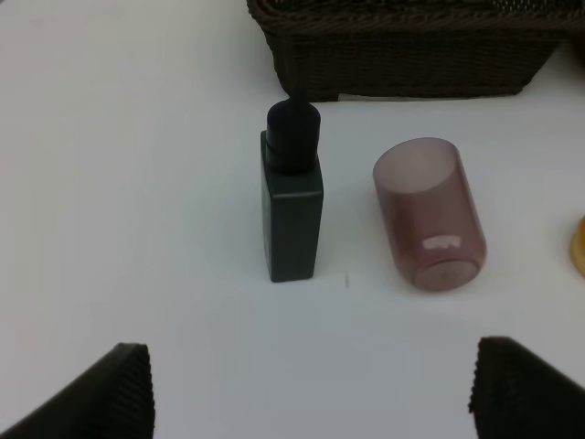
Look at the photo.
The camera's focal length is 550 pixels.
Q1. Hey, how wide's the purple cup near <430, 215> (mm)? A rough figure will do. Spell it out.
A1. Sixty-five millimetres

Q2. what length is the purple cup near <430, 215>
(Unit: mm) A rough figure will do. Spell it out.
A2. One hundred thirteen millimetres

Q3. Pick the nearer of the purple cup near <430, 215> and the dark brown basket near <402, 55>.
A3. The purple cup

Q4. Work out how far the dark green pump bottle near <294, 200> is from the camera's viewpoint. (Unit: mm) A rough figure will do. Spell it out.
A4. Three hundred twenty-five millimetres

